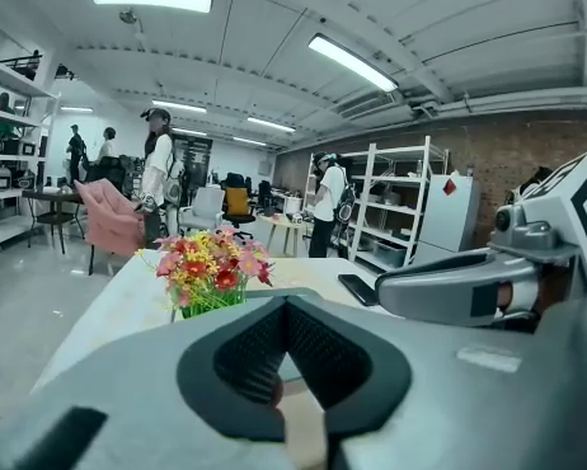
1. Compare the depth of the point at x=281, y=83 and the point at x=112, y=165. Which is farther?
The point at x=281, y=83 is further.
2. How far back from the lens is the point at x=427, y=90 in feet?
Depth: 6.7 feet.
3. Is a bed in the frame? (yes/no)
no
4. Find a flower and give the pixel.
x=209, y=266
